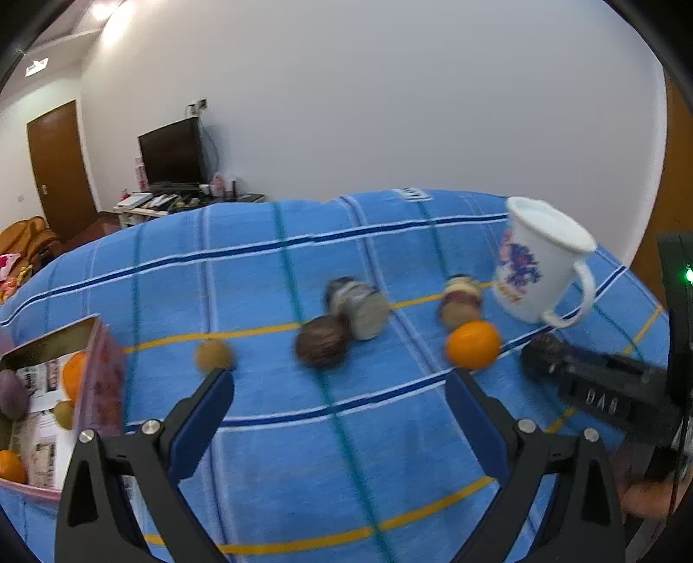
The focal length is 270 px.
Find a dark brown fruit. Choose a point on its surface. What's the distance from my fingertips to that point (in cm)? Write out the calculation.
Where the fingertips would meet: pixel (339, 365), depth ≈ 13.1 cm
Dark brown fruit: pixel (322, 347), depth ≈ 16.6 cm
Ahead = object depth − fingertip depth = 16.6 − 13.1 = 3.5 cm
Right of the fingertips ≈ -1.1 cm
Down from the fingertips ≈ -0.3 cm
Total distance = √(ahead² + right² + down²) = √(3.5² + (-1.1)² + (-0.3)²) = 3.7 cm
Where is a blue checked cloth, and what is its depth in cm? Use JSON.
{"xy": [347, 454], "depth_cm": 13.0}
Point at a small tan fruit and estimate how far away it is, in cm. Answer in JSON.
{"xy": [212, 355], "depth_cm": 16.3}
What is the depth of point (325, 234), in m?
0.242
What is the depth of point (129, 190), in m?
1.964
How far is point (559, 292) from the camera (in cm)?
17.6
